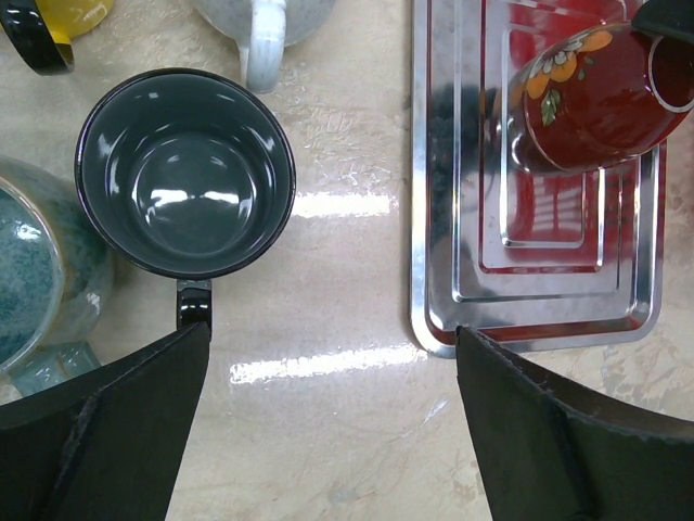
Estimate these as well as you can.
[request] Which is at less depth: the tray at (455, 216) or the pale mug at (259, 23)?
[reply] Going with the pale mug.
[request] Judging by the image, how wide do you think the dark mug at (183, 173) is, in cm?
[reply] That'd be about 9 centimeters.
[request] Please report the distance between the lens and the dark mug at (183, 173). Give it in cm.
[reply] About 25 centimeters.
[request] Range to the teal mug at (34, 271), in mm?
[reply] Roughly 166 millimeters.
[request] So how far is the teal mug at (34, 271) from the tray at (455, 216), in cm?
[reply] Approximately 26 centimeters.
